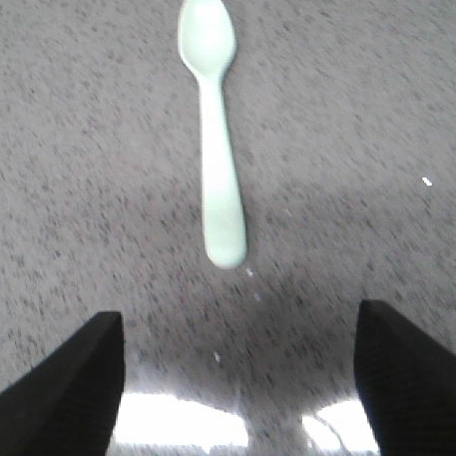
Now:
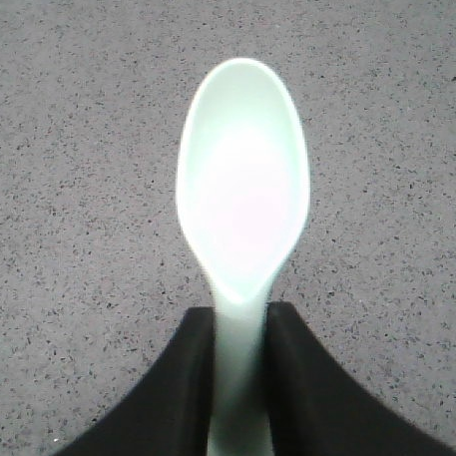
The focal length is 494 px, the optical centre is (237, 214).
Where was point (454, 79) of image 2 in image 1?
out of view
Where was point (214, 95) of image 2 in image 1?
moved
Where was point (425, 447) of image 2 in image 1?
on the gripper
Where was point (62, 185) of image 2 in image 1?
[264, 125]
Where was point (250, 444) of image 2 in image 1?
moved
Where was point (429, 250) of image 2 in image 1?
out of view
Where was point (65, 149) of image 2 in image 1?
[275, 75]
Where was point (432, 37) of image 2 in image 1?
out of view
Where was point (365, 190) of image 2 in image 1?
out of view
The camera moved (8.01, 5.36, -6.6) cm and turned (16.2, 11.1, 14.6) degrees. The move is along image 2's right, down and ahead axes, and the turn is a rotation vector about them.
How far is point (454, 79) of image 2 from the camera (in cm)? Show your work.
In image 1: out of view, so can't triangulate
Estimated depth ≈ 40.4 cm
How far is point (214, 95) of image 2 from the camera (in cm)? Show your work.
In image 1: it moved, so can't triangulate
Estimated depth ≈ 13.3 cm
